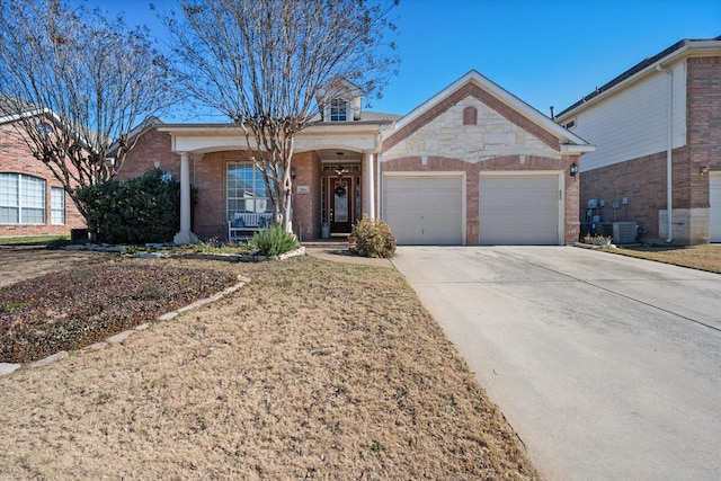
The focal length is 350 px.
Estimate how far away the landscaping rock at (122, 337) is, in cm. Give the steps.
Edge pixels: (107, 342), (135, 331)
Real span ~ 29.8 cm
Span in the image = sqrt((135 - 107)**2 + (342 - 331)**2) = 30 px
Depth = focal length * real span / span in the image = 350 * 29.8 / 30 = 347.7 cm
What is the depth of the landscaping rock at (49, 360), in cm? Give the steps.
Edge pixels: (30, 367), (68, 353)
Real span ~ 34.9 cm
Span in the image = sqrt((68 - 30)**2 + (367 - 353)**2) = 40 px
Depth = focal length * real span / span in the image = 350 * 34.9 / 40 = 305.4 cm
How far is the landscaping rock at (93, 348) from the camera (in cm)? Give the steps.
Edge pixels: (80, 352), (107, 344)
Real span ~ 26.1 cm
Span in the image = sqrt((107 - 80)**2 + (352 - 344)**2) = 28 px
Depth = focal length * real span / span in the image = 350 * 26.1 / 28 = 326.2 cm
